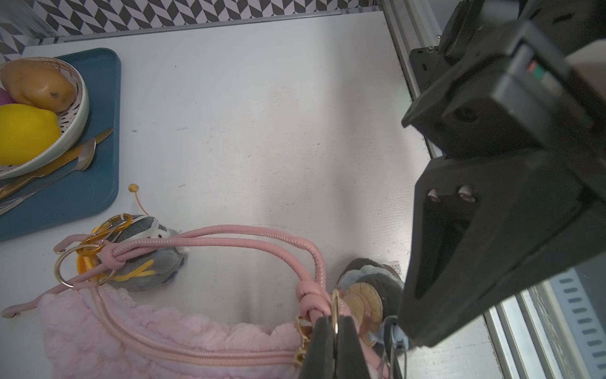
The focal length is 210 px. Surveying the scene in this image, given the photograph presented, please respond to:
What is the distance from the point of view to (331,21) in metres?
0.41

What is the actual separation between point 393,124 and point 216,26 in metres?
0.39

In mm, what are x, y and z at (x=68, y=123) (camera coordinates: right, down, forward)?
(-352, -98, 305)

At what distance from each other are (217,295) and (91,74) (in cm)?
43.0

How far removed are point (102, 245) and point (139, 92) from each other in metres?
0.28

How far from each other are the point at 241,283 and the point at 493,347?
0.975ft

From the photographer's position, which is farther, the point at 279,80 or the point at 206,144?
the point at 279,80

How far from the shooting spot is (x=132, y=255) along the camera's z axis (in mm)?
186

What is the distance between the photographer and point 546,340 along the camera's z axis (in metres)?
0.23

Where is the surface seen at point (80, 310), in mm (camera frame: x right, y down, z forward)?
(-172, 79, 156)

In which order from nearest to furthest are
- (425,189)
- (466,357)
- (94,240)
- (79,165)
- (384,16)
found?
(425,189) < (94,240) < (466,357) < (79,165) < (384,16)

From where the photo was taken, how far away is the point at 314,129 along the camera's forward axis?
0.33 m

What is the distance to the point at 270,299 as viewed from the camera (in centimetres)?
25.6

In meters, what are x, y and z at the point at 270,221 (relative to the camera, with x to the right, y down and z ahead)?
(-0.056, 0.032, 0.285)

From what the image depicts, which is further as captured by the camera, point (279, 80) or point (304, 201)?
point (279, 80)

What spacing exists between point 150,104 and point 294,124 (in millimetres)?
246

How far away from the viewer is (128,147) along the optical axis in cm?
32.6

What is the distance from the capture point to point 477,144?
0.245 feet

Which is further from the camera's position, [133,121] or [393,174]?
[133,121]

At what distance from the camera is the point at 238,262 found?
269mm

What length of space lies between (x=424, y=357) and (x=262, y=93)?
0.41m

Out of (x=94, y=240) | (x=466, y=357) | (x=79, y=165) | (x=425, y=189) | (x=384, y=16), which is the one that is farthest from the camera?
(x=384, y=16)

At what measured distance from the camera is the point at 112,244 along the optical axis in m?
0.19
